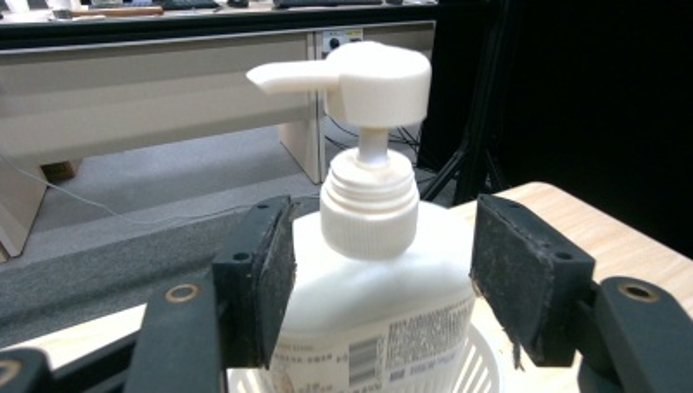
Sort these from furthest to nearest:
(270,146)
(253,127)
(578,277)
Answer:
1. (270,146)
2. (253,127)
3. (578,277)

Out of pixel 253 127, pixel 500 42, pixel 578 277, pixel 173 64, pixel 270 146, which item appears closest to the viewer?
pixel 578 277

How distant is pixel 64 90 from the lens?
1.16m

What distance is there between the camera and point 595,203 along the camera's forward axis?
1.09 metres

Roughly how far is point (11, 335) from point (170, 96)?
840 mm

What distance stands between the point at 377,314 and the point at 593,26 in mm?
1165

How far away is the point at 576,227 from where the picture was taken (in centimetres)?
45.1

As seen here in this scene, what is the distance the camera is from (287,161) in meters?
1.92

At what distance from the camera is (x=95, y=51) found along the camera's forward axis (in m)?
1.14

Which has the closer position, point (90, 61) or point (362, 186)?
point (362, 186)

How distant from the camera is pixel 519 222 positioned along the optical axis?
0.281 feet

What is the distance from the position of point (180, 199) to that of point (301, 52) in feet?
2.66

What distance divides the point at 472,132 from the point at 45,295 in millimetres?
1490

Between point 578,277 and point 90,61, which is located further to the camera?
point 90,61

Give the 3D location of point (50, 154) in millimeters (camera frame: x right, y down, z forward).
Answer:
(-964, -135, 1235)

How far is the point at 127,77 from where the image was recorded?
3.974 ft

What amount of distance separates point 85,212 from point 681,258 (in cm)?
183.9

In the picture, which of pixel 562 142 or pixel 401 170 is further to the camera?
pixel 562 142

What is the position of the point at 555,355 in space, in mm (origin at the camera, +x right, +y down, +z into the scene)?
(42, 32, 74)

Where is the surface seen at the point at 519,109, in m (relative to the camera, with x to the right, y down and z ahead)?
(0.572, -0.286, 1.224)

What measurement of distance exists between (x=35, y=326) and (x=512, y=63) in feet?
5.38

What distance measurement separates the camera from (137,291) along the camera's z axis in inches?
47.23

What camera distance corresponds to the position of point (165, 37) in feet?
2.58
